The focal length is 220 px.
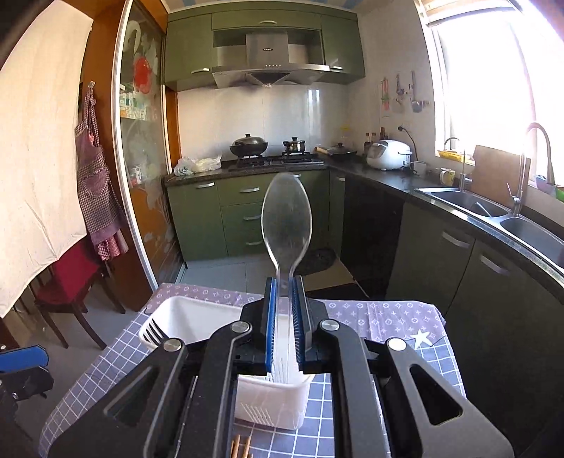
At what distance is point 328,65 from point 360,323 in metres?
1.813

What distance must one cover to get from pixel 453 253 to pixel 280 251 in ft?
2.391

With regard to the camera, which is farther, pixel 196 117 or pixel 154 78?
pixel 196 117

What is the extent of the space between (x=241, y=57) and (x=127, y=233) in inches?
71.71

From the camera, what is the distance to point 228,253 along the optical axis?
1.788m

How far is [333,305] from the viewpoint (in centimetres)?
37.6

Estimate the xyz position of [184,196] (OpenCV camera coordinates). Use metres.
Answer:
(-0.725, -0.272, 1.523)

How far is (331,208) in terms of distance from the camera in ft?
5.637

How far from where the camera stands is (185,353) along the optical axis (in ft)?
0.215

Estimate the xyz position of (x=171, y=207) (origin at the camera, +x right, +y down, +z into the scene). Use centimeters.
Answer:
(-84.2, -19.6, 152.9)

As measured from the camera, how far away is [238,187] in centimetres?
157.2

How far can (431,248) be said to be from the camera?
2.233 ft

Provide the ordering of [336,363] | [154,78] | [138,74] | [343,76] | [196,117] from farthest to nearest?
[196,117] → [343,76] → [154,78] → [138,74] → [336,363]

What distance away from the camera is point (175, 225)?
1595 mm

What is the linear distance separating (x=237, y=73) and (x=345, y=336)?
6.067 feet

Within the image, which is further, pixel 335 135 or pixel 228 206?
pixel 335 135

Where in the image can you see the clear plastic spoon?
[286,218]

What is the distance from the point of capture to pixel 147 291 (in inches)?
46.14
